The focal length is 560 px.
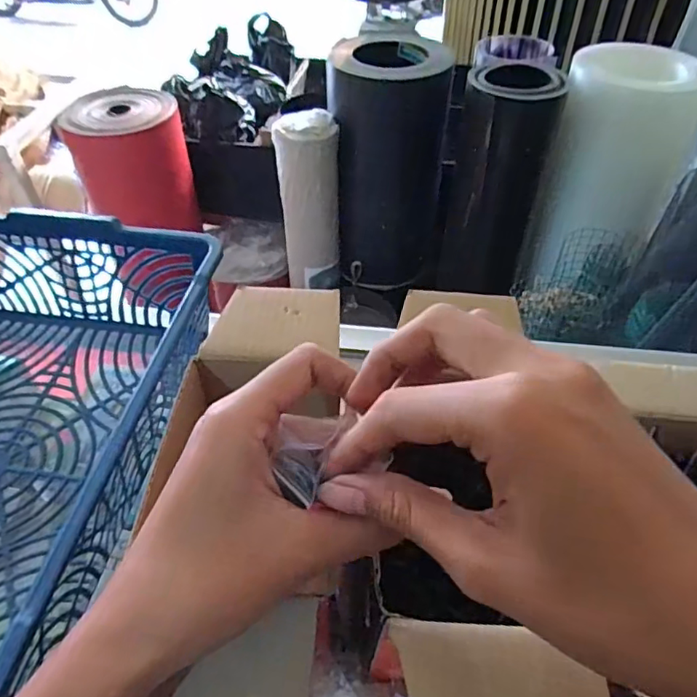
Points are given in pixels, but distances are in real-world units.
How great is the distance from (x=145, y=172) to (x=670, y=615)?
1399 millimetres

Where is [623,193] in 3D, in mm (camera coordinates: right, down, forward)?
(524, -294, 1071)

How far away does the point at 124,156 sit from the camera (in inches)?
50.34

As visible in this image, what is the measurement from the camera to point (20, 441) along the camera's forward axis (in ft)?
1.16

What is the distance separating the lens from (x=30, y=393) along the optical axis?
1.259 ft

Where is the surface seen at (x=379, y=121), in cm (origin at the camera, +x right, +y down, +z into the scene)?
(6.0, -44.0, 109.2)

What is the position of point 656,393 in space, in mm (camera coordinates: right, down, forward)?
(148, 21, 270)

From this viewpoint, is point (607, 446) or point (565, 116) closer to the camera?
point (607, 446)

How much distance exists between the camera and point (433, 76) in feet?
3.38

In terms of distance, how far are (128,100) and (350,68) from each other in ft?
1.89

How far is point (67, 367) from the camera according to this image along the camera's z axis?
401mm

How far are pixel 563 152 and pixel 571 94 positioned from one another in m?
0.10

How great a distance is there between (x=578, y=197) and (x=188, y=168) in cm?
89.8

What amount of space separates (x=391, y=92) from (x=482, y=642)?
41.09 inches

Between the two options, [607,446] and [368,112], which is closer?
[607,446]

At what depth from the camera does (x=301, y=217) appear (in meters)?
1.16

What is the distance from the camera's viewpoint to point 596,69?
3.390ft

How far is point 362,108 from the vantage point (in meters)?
1.08

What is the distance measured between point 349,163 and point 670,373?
0.98 metres

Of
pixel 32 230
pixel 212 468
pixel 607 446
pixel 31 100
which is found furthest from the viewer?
pixel 31 100

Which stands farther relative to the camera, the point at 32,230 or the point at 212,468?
the point at 32,230

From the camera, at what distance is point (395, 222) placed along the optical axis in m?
1.21

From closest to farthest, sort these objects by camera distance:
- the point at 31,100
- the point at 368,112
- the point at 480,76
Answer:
the point at 480,76 < the point at 368,112 < the point at 31,100
